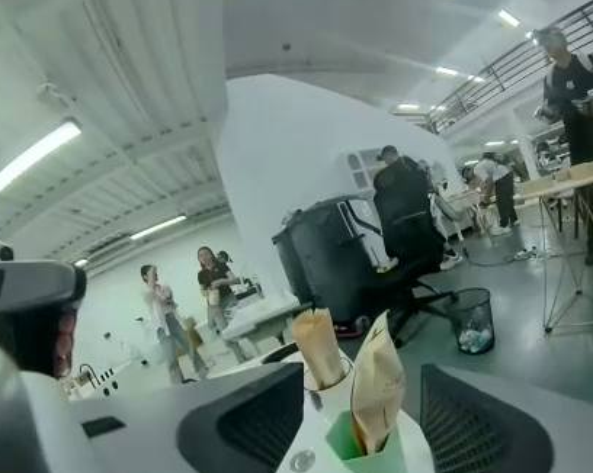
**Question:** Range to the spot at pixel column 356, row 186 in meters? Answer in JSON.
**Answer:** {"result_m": 2.99}

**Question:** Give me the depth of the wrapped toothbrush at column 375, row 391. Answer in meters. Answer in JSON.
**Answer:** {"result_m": 0.12}

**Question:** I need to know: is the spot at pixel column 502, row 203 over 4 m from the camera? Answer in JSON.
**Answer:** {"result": false}

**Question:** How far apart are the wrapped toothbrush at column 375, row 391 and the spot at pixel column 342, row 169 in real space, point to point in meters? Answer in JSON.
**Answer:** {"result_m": 3.22}

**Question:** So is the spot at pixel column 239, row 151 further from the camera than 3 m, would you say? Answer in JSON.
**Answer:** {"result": false}

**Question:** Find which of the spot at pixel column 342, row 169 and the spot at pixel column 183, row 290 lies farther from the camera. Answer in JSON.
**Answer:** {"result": "spot at pixel column 183, row 290"}

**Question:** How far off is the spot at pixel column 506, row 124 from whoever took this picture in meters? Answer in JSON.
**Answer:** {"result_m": 3.58}

